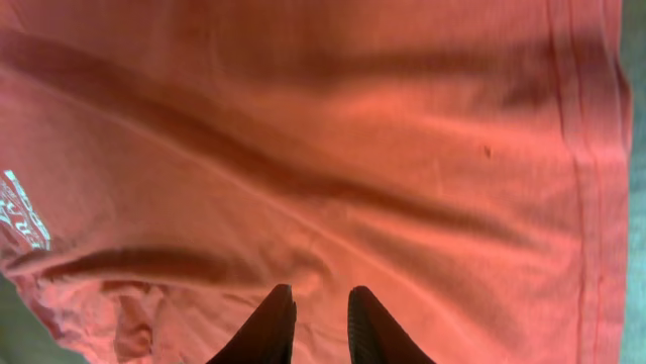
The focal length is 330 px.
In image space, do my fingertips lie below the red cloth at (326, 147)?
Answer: Yes.
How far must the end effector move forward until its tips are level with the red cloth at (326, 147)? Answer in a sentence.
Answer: The remaining forward travel before the fingers are even with the red cloth at (326, 147) is 0.095 meters.
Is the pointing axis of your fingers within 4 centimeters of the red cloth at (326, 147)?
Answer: yes
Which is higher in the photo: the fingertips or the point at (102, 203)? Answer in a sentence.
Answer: In the photo, the point at (102, 203) appears higher than the fingertips.
